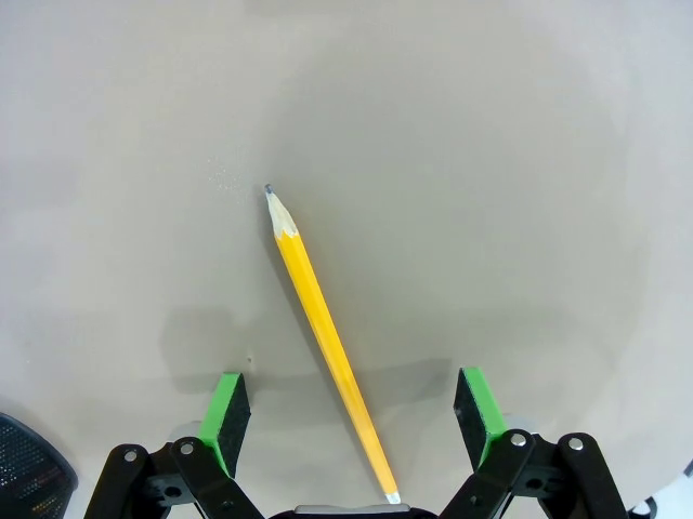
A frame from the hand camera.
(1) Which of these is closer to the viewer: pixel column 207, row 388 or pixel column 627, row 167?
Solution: pixel column 627, row 167
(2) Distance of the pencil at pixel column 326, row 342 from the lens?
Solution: about 0.140 m
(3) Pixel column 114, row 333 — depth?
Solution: about 0.137 m
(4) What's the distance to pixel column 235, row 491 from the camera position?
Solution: about 0.080 m
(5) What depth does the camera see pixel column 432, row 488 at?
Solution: about 0.199 m
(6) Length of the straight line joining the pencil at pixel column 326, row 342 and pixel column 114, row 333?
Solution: about 0.086 m
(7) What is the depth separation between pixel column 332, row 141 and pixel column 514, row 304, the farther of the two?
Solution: about 0.032 m
